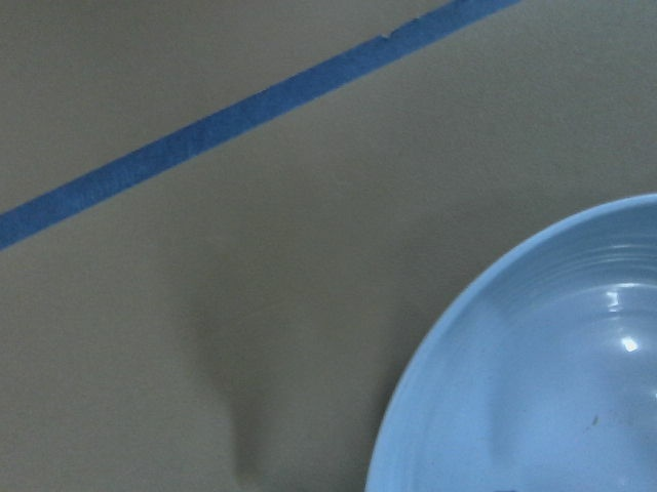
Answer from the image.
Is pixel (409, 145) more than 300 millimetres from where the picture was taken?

no

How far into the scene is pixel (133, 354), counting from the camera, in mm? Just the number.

155

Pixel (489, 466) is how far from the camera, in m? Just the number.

0.159

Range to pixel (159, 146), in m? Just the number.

0.153

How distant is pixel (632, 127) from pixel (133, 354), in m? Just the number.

0.192

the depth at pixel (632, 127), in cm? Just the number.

17.3

